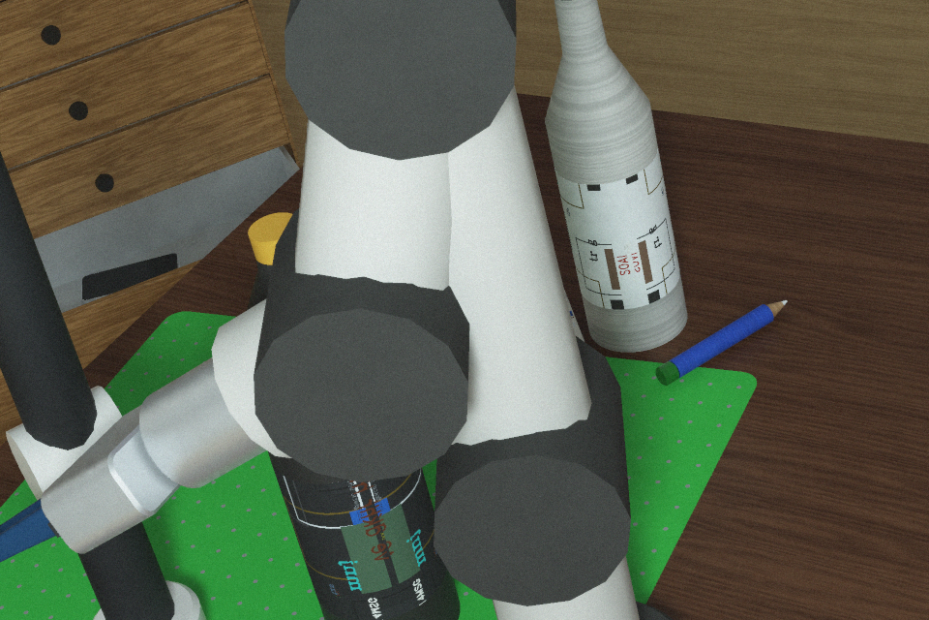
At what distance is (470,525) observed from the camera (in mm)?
1056

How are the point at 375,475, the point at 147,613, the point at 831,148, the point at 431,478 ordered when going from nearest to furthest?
the point at 375,475 < the point at 147,613 < the point at 431,478 < the point at 831,148

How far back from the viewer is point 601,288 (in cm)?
147.7

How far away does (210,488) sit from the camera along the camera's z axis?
1.475m

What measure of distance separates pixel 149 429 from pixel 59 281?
2.065 meters

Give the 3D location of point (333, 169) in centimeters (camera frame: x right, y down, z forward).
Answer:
(-6.2, -6.6, 94.6)

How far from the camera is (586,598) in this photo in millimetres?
1113

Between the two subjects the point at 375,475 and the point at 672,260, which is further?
the point at 672,260

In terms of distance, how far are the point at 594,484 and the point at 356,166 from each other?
221 millimetres

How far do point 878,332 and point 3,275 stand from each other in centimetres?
65.2

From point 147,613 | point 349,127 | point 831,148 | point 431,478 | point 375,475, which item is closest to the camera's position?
point 349,127

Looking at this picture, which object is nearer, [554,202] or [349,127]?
[349,127]

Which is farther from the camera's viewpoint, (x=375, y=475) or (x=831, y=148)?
(x=831, y=148)

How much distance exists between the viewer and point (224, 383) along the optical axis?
1011 mm

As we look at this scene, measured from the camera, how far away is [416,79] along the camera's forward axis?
0.904m

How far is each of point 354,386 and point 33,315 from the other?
27.3cm

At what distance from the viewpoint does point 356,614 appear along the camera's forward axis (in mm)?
1262

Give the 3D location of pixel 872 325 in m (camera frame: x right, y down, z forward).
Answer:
(0.299, 0.012, 1.470)

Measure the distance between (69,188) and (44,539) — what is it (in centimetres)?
188.9

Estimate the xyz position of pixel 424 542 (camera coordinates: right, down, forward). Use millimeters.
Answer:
(-25, 145, 1254)

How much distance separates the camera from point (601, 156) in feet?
4.615

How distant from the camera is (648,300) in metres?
1.479

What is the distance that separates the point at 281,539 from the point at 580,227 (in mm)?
310
